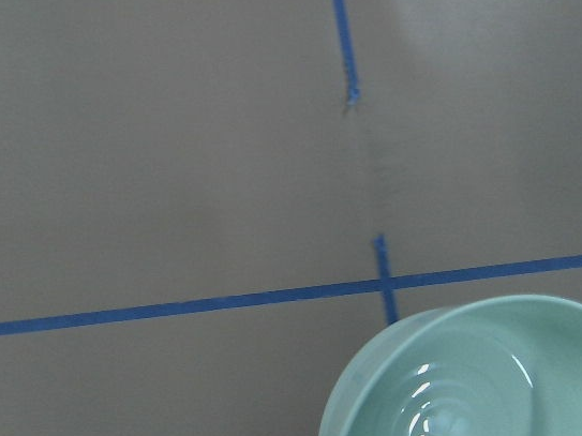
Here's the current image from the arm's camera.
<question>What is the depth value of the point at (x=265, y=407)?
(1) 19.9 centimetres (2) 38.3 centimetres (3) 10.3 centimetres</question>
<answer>(2)</answer>
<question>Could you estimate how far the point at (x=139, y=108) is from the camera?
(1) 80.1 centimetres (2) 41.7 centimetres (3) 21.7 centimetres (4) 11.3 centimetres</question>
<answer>(2)</answer>
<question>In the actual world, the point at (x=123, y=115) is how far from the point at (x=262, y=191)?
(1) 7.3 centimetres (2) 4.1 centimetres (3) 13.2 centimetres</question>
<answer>(3)</answer>
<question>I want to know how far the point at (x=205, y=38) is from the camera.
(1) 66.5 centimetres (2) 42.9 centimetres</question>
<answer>(2)</answer>
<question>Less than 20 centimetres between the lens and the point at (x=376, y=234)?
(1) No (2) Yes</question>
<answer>(1)</answer>
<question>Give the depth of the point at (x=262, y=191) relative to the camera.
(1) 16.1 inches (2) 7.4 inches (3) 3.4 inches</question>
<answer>(1)</answer>
